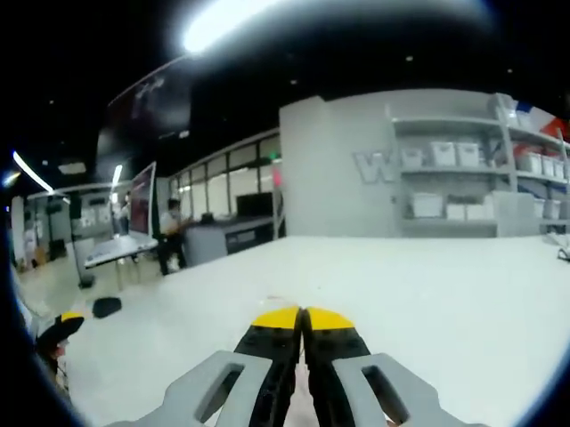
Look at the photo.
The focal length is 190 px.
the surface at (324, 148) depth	255 centimeters
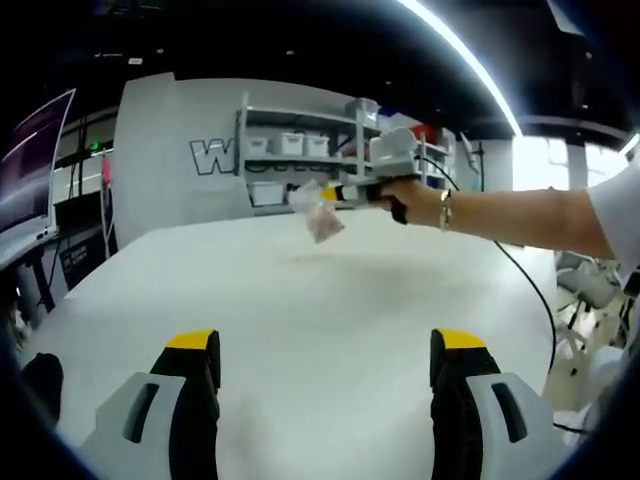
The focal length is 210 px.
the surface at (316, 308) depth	26 centimeters
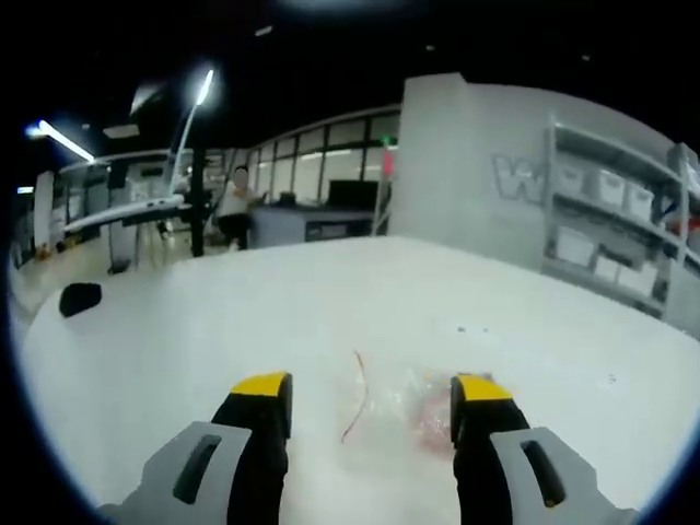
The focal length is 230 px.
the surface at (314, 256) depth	55 centimeters
